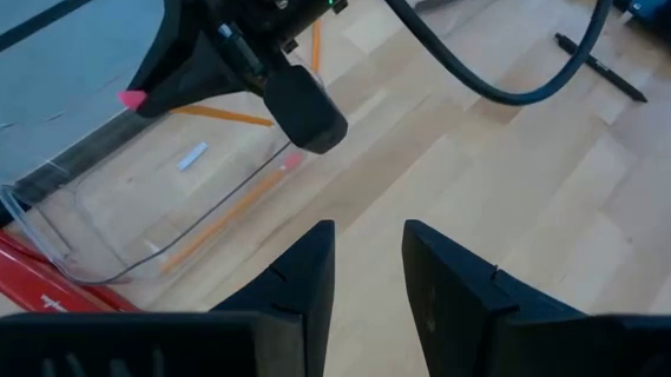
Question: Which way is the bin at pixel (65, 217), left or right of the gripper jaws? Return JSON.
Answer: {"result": "left"}

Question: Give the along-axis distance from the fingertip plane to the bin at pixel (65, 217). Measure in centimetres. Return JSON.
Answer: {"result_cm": 25.4}

